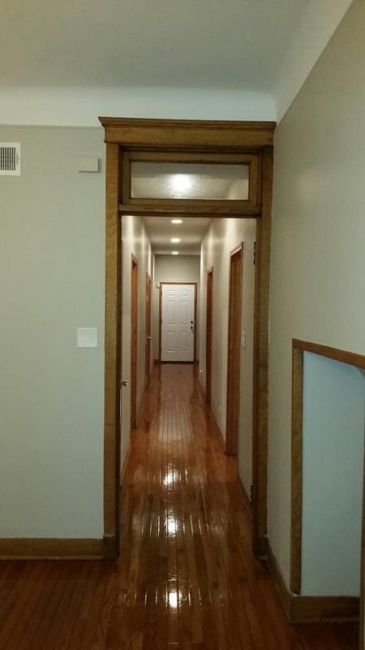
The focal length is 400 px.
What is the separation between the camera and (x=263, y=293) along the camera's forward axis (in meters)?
2.35

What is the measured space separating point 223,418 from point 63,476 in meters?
2.19

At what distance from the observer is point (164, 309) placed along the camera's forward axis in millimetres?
9602

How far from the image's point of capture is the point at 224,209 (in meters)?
2.30

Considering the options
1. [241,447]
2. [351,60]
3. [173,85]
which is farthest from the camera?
[241,447]

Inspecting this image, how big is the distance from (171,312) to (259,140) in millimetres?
7410

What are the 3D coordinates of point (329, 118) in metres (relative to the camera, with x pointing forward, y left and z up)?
(1.49, -0.55, 0.78)

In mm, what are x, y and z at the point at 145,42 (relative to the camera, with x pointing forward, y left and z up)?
(1867, 174, 1327)

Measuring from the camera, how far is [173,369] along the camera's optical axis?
8.86 meters

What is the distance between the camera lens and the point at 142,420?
198 inches

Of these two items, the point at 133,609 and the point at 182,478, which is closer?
the point at 133,609

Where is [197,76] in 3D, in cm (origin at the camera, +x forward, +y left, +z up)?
(213, -8, 133)

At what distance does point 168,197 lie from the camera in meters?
2.35

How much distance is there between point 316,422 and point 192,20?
1.87m

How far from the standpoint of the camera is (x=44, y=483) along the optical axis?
2336mm

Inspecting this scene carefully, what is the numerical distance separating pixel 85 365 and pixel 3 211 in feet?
3.28

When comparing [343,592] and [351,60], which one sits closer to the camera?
[351,60]

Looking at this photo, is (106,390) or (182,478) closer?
(106,390)

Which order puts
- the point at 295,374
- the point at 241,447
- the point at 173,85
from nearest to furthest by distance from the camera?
1. the point at 295,374
2. the point at 173,85
3. the point at 241,447

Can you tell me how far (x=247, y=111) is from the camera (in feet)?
7.55

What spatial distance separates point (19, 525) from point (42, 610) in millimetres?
518

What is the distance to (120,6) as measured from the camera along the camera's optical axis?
65.0 inches

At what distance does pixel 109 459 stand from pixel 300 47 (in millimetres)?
2317
